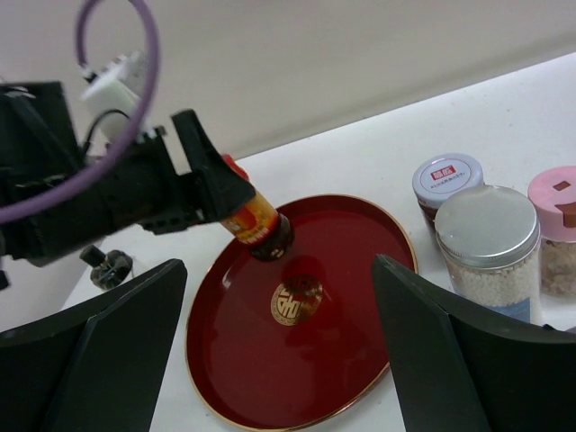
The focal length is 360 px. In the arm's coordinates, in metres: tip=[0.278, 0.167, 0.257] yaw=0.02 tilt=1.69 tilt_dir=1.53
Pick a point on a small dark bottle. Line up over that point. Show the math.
Small dark bottle: at (112, 265)
Where the gripper would land: (420, 426)
Gap right in the picture: about -0.340 m
Gap up in the picture: about 0.224 m
Picture right, in the arm's axes = (cos(yaw), sin(yaw)) = (cos(0.02), sin(0.02)) = (1.000, 0.020)
Picture up, in the arm's axes = (-sin(yaw), cos(yaw)) = (-0.020, 1.000)
Move = gap right * picture right + gap up * picture up = -0.340 * (1.000, 0.020) + 0.224 * (-0.020, 1.000) = (-0.344, 0.217) m
Goal = tip + move = (0.278, 0.167) + (-0.344, 0.217) = (-0.066, 0.384) m
Length of the move = sqrt((-0.344)^2 + 0.217^2) = 0.407 m
Lined up before moving (within 0.02 m)? 0.407 >= 0.02, so no
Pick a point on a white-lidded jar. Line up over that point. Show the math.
White-lidded jar: at (487, 224)
Where the gripper would land: (420, 426)
Gap right in the picture: about 0.094 m
Gap up in the picture: about 0.058 m
Picture right, in the arm's axes = (cos(yaw), sin(yaw)) = (cos(0.02), sin(0.02)) = (1.000, 0.020)
Picture up, in the arm's axes = (-sin(yaw), cos(yaw)) = (-0.020, 1.000)
Move = gap right * picture right + gap up * picture up = 0.094 * (1.000, 0.020) + 0.058 * (-0.020, 1.000) = (0.093, 0.060) m
Goal = tip + move = (0.278, 0.167) + (0.093, 0.060) = (0.371, 0.227) m
Length of the move = sqrt(0.093^2 + 0.060^2) = 0.111 m
Lined up before moving (within 0.02 m)? 0.111 >= 0.02, so no
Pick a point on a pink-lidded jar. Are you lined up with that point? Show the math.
Pink-lidded jar: at (553, 188)
Where the gripper would land: (420, 426)
Gap right in the picture: about 0.153 m
Gap up in the picture: about 0.105 m
Picture right, in the arm's axes = (cos(yaw), sin(yaw)) = (cos(0.02), sin(0.02)) = (1.000, 0.020)
Picture up, in the arm's axes = (-sin(yaw), cos(yaw)) = (-0.020, 1.000)
Move = gap right * picture right + gap up * picture up = 0.153 * (1.000, 0.020) + 0.105 * (-0.020, 1.000) = (0.151, 0.108) m
Goal = tip + move = (0.278, 0.167) + (0.151, 0.108) = (0.429, 0.275) m
Length of the move = sqrt(0.151^2 + 0.108^2) = 0.186 m
Lined up (within 0.02 m)? 0.186 >= 0.02, so no
